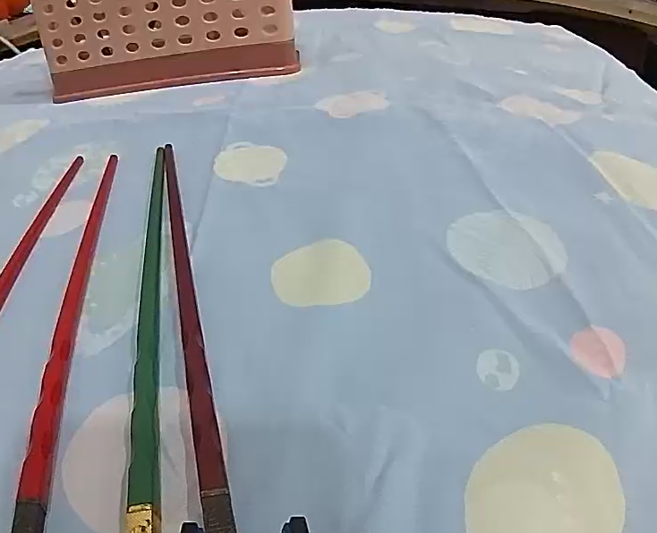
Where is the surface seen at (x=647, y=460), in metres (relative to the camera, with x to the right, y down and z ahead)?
(0.089, 0.046, 0.127)

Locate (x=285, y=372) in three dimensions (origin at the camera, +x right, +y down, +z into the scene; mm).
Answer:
(-12, 30, 154)

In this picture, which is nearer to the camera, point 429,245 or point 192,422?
point 192,422

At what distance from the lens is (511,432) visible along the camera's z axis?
0.446 ft

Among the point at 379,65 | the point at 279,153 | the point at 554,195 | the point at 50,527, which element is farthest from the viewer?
the point at 379,65

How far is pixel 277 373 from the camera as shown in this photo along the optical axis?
154 millimetres

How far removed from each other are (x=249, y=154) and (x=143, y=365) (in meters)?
0.14

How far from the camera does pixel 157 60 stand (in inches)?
14.22

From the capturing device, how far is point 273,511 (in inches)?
4.70

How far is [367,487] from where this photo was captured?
0.12 meters

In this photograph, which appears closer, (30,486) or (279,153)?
(30,486)

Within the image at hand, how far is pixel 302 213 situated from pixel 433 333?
0.257ft

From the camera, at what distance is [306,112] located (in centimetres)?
29.8

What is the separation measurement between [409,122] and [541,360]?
0.17m

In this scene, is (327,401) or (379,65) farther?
(379,65)

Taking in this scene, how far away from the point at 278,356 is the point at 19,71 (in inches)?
19.31

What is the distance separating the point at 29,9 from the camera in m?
0.83

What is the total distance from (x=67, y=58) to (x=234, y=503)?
357mm

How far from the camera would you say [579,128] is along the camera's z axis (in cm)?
29.2

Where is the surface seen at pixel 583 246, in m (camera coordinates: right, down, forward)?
(0.098, -0.012, 0.200)

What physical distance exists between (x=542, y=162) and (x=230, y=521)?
0.713 feet

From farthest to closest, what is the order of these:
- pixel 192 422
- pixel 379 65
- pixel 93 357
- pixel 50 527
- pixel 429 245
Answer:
1. pixel 379 65
2. pixel 429 245
3. pixel 93 357
4. pixel 192 422
5. pixel 50 527

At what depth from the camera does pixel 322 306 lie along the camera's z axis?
0.17 metres
